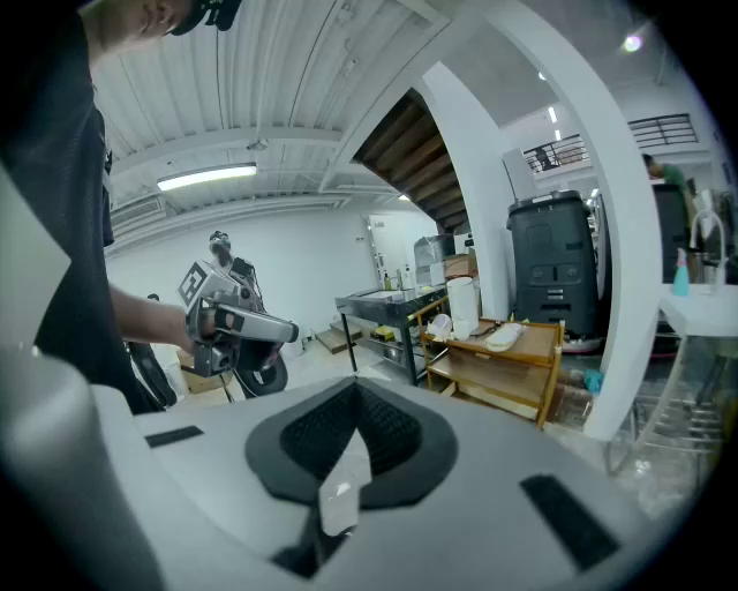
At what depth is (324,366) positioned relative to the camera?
2188 mm

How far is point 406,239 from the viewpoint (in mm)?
4316

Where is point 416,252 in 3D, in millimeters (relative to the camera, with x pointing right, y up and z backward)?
(856, 670, -2578)

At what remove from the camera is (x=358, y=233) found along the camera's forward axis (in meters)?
3.823

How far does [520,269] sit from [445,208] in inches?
89.49

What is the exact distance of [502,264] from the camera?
3.822ft

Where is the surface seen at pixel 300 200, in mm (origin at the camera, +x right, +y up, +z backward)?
(-1123, 1762, -2894)

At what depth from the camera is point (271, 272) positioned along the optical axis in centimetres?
307.7

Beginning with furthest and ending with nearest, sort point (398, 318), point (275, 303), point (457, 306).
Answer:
1. point (275, 303)
2. point (398, 318)
3. point (457, 306)

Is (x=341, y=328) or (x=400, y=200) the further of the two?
(x=400, y=200)

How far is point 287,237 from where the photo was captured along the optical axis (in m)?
3.201

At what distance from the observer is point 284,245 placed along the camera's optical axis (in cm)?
317.4

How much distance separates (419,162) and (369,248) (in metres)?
2.182

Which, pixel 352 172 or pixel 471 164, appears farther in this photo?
pixel 352 172

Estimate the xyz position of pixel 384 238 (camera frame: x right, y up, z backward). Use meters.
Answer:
(0.562, 1.387, -4.082)

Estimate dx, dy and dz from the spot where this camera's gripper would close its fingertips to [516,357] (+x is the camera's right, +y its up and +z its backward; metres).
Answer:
(0.589, -0.179, -0.402)

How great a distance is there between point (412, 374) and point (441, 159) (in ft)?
8.379

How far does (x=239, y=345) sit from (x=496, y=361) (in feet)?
3.734

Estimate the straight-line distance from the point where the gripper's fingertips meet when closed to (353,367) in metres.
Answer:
1.916

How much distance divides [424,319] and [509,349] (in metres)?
0.506

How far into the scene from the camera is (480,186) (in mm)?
1034

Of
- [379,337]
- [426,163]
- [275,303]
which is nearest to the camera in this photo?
[379,337]

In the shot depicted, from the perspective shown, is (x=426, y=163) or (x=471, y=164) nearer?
(x=471, y=164)

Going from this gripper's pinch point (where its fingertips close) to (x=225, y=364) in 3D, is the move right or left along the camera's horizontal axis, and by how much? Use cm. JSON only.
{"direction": "left", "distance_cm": 18.7}

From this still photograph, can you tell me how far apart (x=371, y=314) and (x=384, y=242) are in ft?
10.545

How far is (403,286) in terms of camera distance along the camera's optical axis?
59.30 inches

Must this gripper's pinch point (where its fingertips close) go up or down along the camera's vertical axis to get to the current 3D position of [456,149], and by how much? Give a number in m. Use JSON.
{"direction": "up", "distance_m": 1.107}
